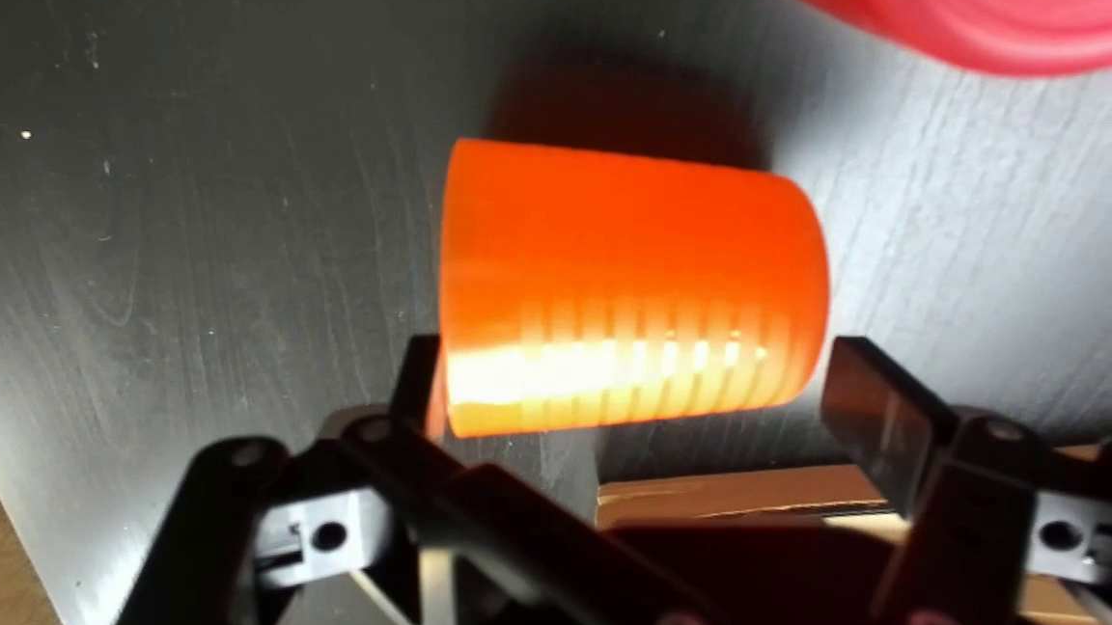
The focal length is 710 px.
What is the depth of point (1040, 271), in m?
0.196
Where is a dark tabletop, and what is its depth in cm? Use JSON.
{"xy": [195, 230], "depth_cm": 24.4}
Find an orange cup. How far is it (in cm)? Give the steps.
Pixel: (634, 270)
Opposite edges: (440, 287), (829, 308)
Size in the image = √((829 − 440)² + (308 − 287)²) = 390 px
Actual size ≈ 8.5 cm
Depth = focal length × actual size ÷ size in the image = 710 × 8.5 ÷ 390 = 15.5 cm
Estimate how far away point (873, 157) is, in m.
0.188
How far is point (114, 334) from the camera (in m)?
0.280
